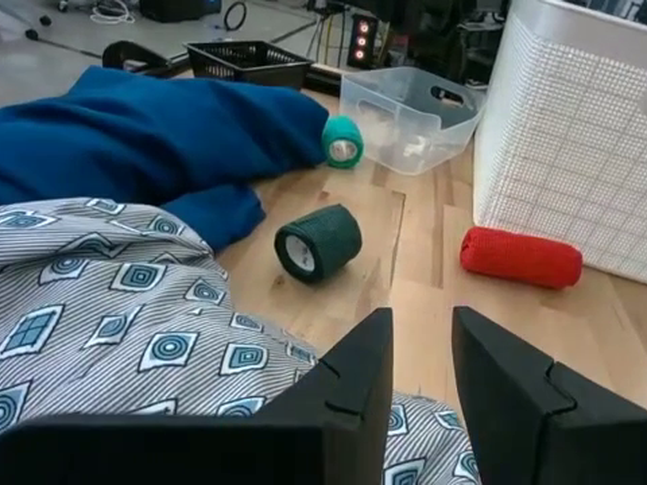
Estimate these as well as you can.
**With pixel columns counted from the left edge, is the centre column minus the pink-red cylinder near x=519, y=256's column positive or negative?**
Negative.

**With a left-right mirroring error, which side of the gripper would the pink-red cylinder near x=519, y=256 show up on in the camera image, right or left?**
Left.

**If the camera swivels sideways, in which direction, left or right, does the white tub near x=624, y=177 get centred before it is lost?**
Right.

